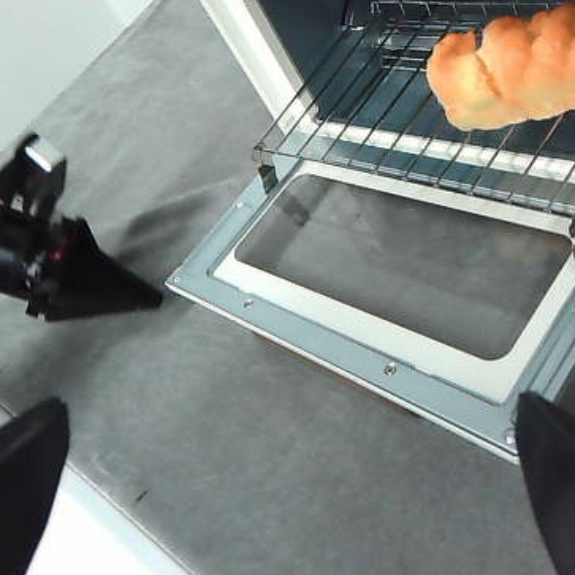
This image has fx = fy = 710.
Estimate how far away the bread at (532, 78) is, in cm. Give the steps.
Real span ≈ 5.4 cm
Edge pixels: (520, 18), (541, 117)
Span in the image = √((541 − 520)² + (117 − 18)²) = 101 px
Distance from the camera = focal length × real span ÷ span in the image = 710 × 5.4 ÷ 101 = 38.0 cm
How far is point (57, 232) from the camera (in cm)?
50.7
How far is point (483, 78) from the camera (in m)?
0.386
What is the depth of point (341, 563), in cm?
37.7
